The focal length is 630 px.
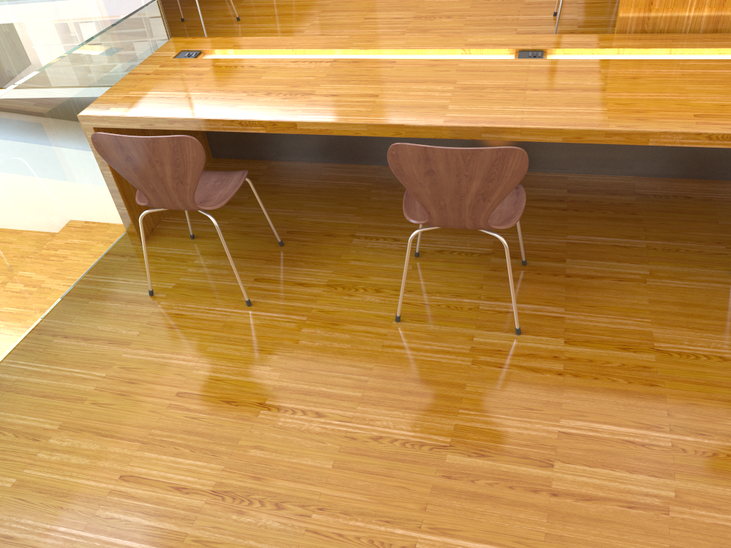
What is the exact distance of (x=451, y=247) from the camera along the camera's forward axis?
2489mm

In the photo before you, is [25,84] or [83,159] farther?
[83,159]

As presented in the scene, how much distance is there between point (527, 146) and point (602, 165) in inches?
13.0

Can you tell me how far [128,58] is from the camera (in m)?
2.65

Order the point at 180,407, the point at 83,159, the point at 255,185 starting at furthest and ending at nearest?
the point at 255,185
the point at 83,159
the point at 180,407

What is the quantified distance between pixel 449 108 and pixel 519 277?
67 centimetres

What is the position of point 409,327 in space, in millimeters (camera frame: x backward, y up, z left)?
(-2178, -183, -151)

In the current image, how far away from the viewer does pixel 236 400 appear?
6.59 ft

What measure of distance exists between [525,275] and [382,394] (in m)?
0.74

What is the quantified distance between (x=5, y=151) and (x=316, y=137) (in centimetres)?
132

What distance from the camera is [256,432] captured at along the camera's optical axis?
6.25 ft

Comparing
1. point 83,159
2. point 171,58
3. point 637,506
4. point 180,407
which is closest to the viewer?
point 637,506

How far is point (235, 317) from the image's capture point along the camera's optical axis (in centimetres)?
230

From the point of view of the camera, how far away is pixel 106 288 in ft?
8.22

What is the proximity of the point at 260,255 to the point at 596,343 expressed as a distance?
1.32 m

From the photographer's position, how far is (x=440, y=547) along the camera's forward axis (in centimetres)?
158

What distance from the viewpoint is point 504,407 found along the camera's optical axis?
6.19 ft

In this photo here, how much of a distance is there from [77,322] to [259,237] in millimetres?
775

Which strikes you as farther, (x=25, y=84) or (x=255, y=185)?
(x=255, y=185)

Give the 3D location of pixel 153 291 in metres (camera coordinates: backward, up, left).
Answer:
(-2.46, -0.07, 0.82)

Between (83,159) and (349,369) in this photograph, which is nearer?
(349,369)

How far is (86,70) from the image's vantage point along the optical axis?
7.99ft

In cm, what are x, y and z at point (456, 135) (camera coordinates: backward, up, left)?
(-200, 44, -29)
